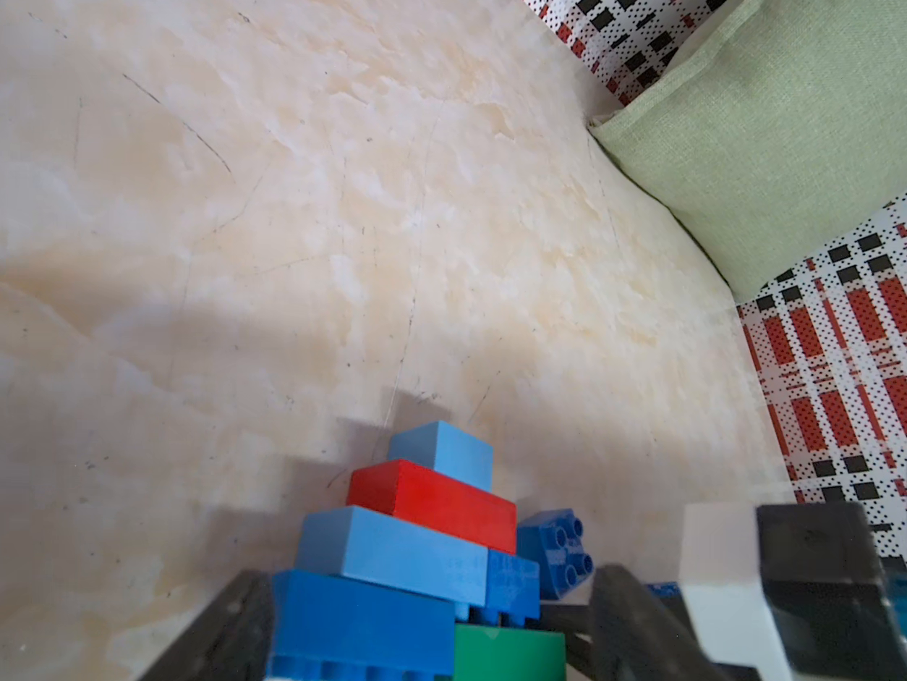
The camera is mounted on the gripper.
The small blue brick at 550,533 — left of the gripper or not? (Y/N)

N

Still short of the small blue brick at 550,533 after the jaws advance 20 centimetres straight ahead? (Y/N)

N

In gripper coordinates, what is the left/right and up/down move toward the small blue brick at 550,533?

right by 5.8 centimetres / down by 10.6 centimetres

